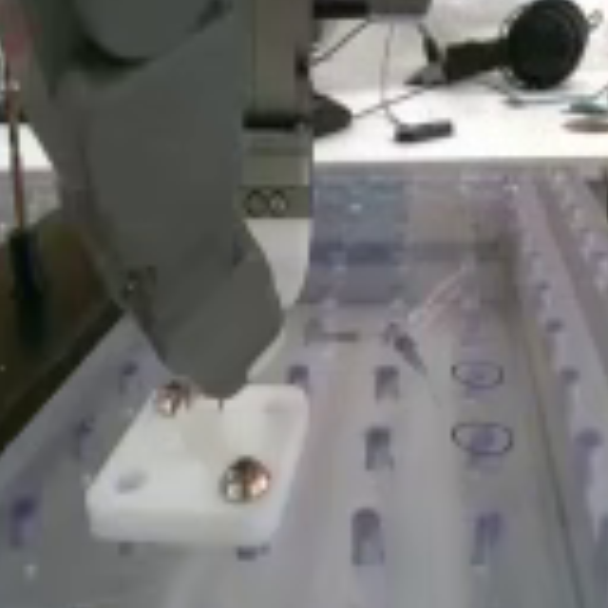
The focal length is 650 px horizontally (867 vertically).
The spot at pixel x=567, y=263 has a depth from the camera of 8.9 inches.
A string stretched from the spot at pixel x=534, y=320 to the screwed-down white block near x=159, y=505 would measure 4.7 inches.
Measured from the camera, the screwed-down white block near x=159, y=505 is 5.3 inches away.
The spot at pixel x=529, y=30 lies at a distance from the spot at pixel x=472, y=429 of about 30.4 inches.
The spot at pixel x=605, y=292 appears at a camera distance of 8.1 inches.
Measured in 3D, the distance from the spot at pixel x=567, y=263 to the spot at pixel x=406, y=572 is 5.4 inches.
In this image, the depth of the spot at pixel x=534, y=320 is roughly 7.7 inches.
